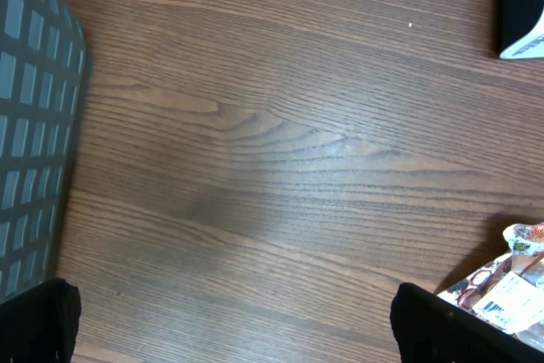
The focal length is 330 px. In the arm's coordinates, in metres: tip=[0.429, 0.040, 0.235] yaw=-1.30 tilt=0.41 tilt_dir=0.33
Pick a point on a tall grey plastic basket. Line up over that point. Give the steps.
Tall grey plastic basket: at (0, 64)
Going straight down, the gripper lands at: (236, 204)
Error right in the picture ≈ -0.140 m
Error up in the picture ≈ 0.098 m
Picture right, in the arm's axes = (cos(yaw), sin(yaw)) = (cos(-1.30), sin(-1.30)) = (0.267, -0.964)
Picture up, in the arm's axes = (-sin(yaw), cos(yaw)) = (0.964, 0.267)
Move = error right × picture right + error up × picture up = -0.140 × (0.267, -0.964) + 0.098 × (0.964, 0.267) = (0.057, 0.161) m
Target = tip + move = (0.429, 0.040) + (0.057, 0.161) = (0.486, 0.201) m
Length of the move = √(0.057² + 0.161²) = 0.171 m
Lined up before the move (within 0.02 m)? 0.171 ≥ 0.02, so no
